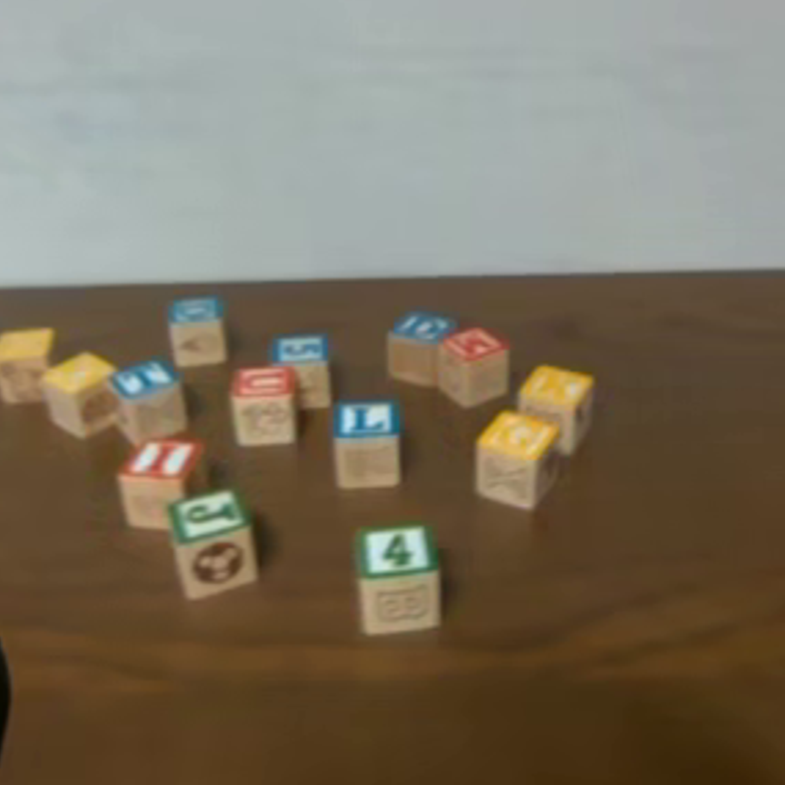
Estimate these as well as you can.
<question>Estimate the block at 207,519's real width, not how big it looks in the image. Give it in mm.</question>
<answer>Measured across, the block at 207,519 comes to 30 millimetres.</answer>
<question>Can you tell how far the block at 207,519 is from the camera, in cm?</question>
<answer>The block at 207,519 lies at roughly 37.2 centimetres from the camera.</answer>
